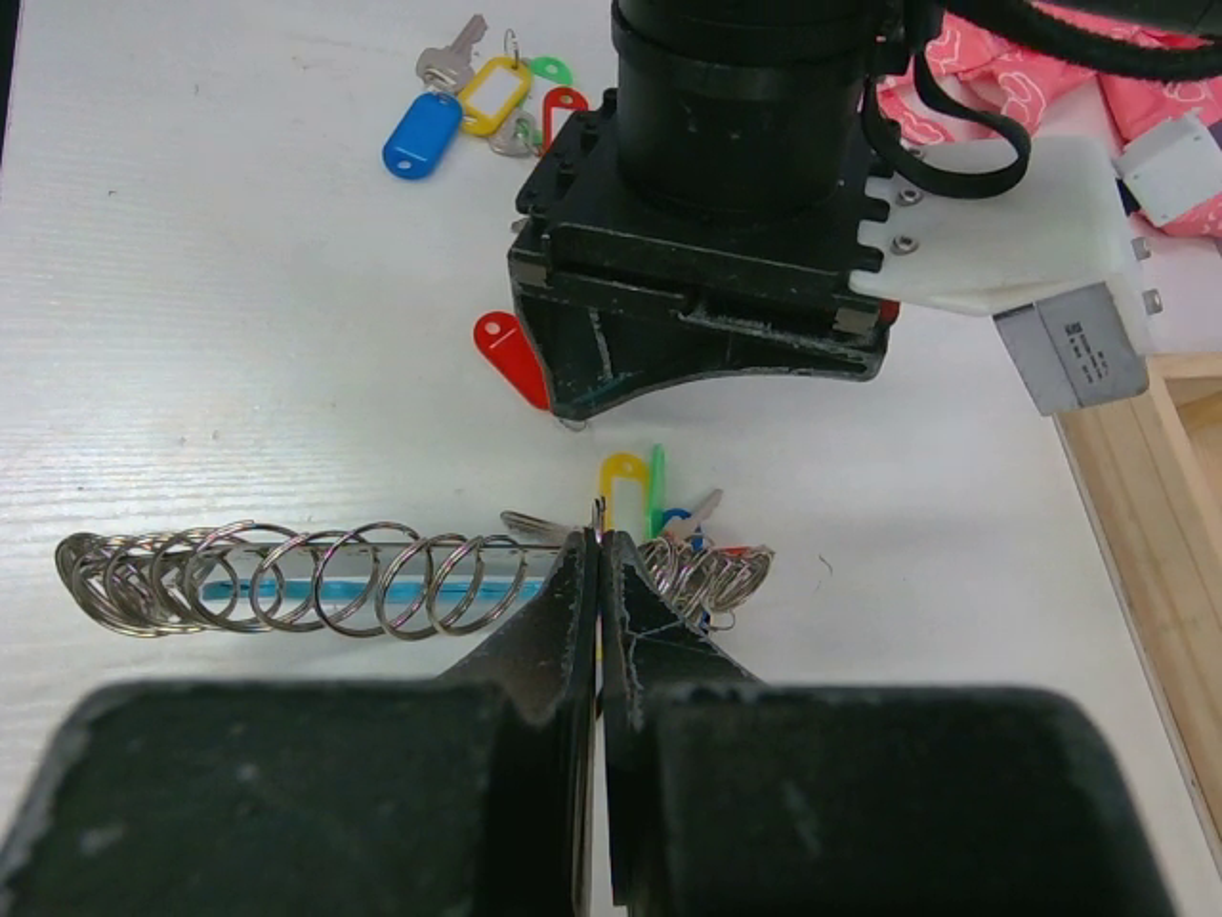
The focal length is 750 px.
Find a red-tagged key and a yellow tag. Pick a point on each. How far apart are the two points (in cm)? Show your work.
Red-tagged key: at (503, 342), depth ~ 30.0 cm
Yellow tag: at (499, 86), depth ~ 33.6 cm
Difference in the image plane ~ 12.2 cm
Depth difference = 33.6 - 30.0 = 3.6 cm
Straight-line distance = sqrt(difference in the image plane**2 + depth difference**2) = sqrt(12.2**2 + 3.6**2) = 12.7 cm
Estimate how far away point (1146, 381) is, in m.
0.170
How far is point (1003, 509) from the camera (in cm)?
36.9
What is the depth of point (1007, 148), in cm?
18.2
